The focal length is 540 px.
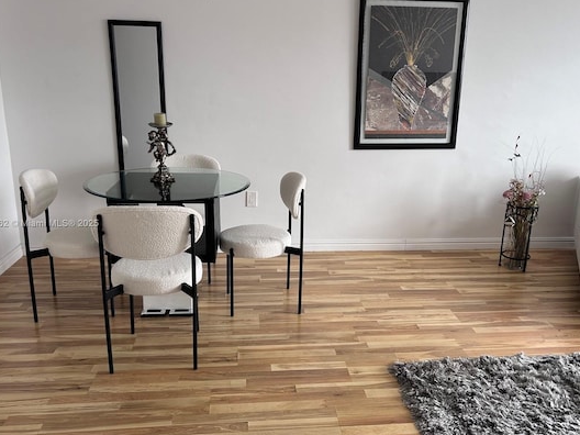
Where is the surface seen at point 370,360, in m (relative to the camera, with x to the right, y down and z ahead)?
(0.41, 0.74, 2.72)

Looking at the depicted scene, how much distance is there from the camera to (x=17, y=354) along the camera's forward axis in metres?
2.76

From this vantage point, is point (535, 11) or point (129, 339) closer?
point (129, 339)

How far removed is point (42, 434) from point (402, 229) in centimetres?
306

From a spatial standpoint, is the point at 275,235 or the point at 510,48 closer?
the point at 275,235

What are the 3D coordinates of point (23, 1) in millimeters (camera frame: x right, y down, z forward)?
(-1824, -1480, 3761)

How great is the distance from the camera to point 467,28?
400 cm

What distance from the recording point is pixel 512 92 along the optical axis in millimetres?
4169

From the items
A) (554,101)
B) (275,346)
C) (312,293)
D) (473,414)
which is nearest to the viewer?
(473,414)

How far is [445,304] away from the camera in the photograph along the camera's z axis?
11.2 ft

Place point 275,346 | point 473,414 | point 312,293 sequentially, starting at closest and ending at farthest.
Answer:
point 473,414
point 275,346
point 312,293

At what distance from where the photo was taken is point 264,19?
3.90m

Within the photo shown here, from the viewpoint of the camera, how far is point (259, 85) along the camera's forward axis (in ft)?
13.2

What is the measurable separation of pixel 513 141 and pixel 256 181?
2.10 metres

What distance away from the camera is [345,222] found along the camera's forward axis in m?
4.36

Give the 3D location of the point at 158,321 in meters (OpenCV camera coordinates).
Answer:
(-0.76, 0.60, 3.13)

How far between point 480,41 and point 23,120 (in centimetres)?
344

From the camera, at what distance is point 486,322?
316 cm

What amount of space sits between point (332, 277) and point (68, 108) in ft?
7.45

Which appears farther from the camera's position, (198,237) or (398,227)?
(398,227)

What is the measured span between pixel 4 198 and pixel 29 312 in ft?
3.69

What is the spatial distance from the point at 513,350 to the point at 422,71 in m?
2.21

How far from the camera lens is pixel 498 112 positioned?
4202 millimetres
